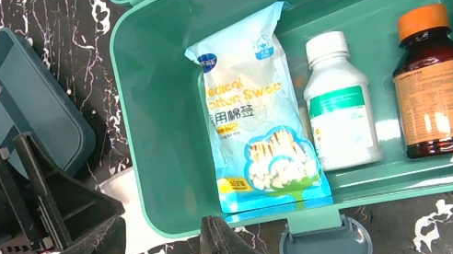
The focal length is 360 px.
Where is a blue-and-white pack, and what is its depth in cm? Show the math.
Location: (266, 162)
Edges: (208, 125), (296, 103)
Apparent size = √((296 - 208)² + (125 - 103)²) = 91 px
Actual size ≈ 7.2 cm
Depth = focal length · actual size / apparent size = 360 · 7.2 / 91 = 28.5 cm
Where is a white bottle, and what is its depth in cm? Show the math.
Location: (335, 93)
Edges: (325, 33), (351, 165)
Apparent size = √((351 - 325)² + (165 - 33)²) = 135 px
Actual size ≈ 9.9 cm
Depth = focal length · actual size / apparent size = 360 · 9.9 / 135 = 26.4 cm
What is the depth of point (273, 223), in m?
0.327
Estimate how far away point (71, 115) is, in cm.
40.4
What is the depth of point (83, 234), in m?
0.322
